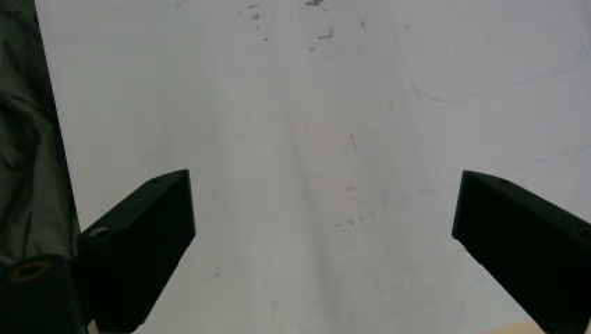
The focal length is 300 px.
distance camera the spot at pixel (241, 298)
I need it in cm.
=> 24.4 cm
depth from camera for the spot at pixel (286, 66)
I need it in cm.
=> 26.1 cm
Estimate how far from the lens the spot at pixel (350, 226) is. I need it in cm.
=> 25.1 cm
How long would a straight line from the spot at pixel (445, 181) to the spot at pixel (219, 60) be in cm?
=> 21.9 cm
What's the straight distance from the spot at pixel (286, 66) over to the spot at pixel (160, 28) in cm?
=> 11.4 cm
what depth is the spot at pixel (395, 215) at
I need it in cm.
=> 25.3 cm
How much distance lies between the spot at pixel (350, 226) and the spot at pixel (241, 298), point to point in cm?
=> 10.6 cm
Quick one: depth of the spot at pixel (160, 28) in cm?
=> 26.1 cm
